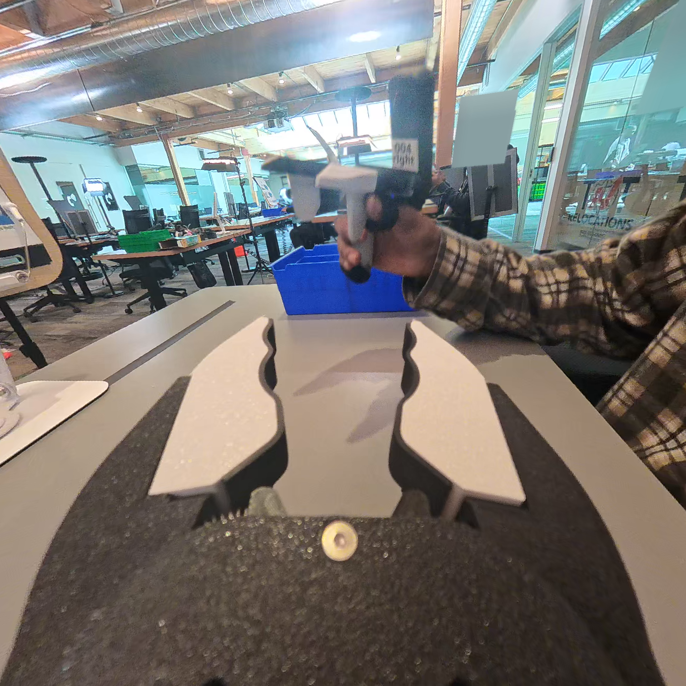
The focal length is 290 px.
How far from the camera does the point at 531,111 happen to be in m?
4.06

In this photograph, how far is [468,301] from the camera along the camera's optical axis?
36.6 cm

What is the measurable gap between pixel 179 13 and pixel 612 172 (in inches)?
184.96

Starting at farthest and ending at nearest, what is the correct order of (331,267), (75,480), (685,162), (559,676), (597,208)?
(597,208), (685,162), (331,267), (75,480), (559,676)

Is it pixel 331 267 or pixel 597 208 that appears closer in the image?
pixel 331 267

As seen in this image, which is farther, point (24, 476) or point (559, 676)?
point (24, 476)

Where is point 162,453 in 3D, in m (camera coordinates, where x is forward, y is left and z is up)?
(0.067, 0.042, -0.026)

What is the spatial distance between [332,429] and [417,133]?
0.30 m

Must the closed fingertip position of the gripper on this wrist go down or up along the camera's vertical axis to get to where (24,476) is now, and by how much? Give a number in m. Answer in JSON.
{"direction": "down", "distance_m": 0.134}

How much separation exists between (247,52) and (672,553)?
5.18m

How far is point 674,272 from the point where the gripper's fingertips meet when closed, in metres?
0.37

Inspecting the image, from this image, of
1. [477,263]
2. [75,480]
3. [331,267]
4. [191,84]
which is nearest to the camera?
[75,480]

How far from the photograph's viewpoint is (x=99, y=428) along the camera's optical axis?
31.9 centimetres

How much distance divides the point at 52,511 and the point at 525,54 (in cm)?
620.6

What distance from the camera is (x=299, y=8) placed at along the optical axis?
2908 millimetres

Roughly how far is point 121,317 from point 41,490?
359.1cm

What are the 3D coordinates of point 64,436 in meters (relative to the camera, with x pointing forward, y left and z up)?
(0.314, 0.304, -0.101)

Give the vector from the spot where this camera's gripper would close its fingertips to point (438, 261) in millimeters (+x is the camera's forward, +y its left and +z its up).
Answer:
(188, -111, 84)

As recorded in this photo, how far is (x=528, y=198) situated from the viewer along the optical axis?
437.0cm

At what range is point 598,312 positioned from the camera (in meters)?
0.35

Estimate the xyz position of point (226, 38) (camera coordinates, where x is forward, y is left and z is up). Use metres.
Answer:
(3.483, 1.412, 3.686)

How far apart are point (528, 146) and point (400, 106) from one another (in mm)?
5348

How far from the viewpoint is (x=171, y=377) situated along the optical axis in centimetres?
40.6

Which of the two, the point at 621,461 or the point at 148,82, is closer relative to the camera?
the point at 621,461

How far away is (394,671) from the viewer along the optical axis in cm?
3.7

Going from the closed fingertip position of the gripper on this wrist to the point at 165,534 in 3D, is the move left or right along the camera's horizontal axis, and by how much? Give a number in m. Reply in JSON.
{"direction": "left", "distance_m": 0.032}

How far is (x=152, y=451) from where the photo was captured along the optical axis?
0.221 ft
